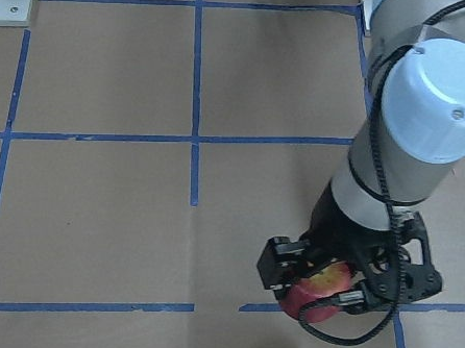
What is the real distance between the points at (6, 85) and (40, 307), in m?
0.33
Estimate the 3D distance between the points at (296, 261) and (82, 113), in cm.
45.1
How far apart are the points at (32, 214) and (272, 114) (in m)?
0.34
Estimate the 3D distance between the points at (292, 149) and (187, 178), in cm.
14.8
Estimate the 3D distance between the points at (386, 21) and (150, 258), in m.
0.44
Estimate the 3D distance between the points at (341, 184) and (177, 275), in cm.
34.4
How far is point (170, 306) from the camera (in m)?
0.85
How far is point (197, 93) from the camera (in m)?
1.01
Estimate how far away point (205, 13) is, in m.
1.08
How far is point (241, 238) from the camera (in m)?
0.90
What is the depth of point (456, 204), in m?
0.94
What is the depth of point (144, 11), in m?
1.08
